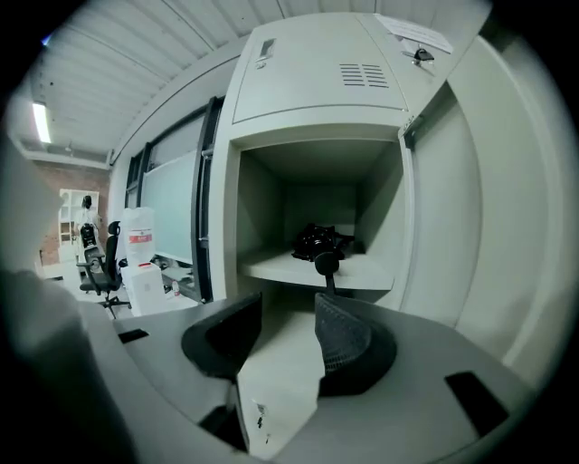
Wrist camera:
* **open metal locker pixel:** (260, 204)
* **pixel of the shelf:** (270, 268)
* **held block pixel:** no held block in view
